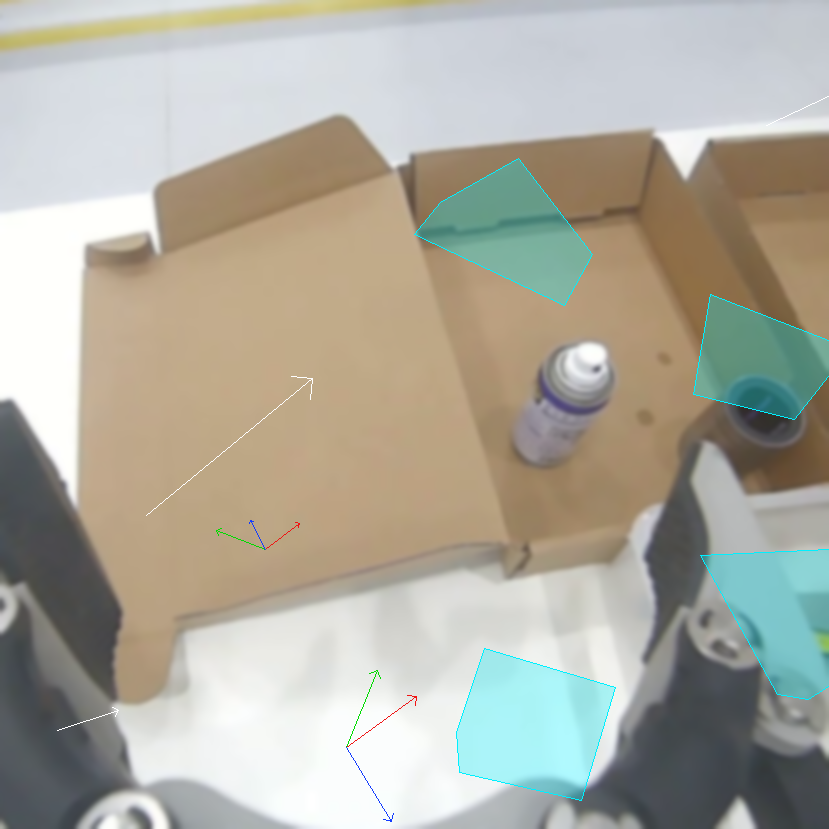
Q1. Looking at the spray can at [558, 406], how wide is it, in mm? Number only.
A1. 42

